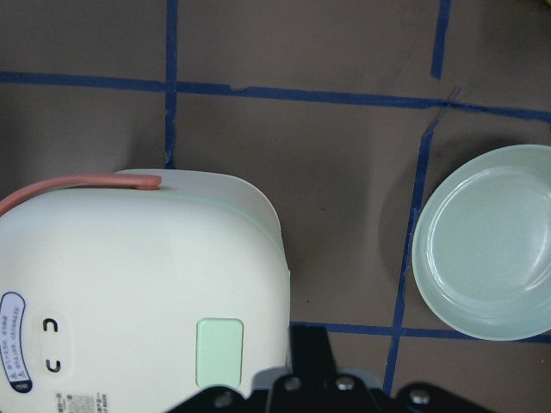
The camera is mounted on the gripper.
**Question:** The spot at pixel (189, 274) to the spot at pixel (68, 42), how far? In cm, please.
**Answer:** About 27.3 cm apart.

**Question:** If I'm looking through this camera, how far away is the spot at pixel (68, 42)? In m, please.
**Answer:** The depth is 0.360 m.

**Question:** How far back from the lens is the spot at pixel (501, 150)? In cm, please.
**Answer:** Looks like 36.4 cm.

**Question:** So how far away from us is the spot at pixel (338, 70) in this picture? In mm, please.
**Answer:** The spot at pixel (338, 70) sits about 366 mm away.

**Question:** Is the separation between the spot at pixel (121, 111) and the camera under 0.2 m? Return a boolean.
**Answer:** false

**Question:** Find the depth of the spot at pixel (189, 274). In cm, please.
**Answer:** Roughly 21.8 cm.

